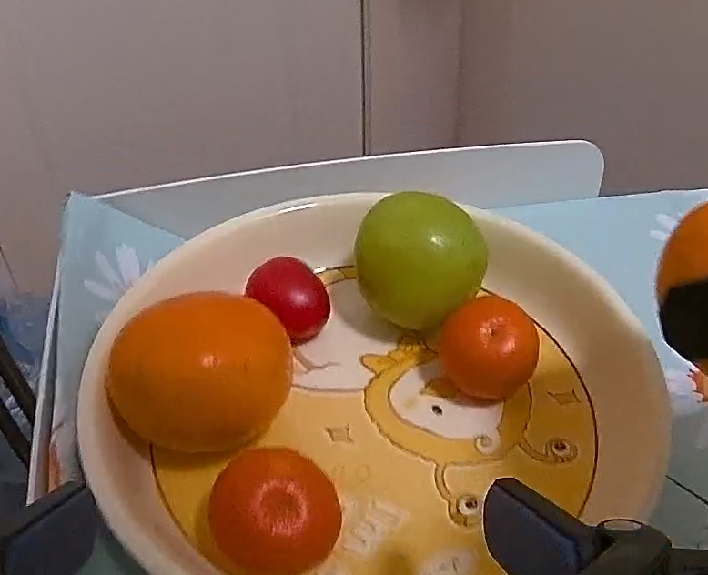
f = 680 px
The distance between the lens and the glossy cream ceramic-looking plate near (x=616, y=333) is 24.0 centimeters.
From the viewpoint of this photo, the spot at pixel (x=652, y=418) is 20.7 centimeters away.
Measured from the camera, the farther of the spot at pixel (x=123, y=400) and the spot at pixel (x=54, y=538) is the spot at pixel (x=123, y=400).
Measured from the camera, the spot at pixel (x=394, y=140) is 132.1 centimeters away.
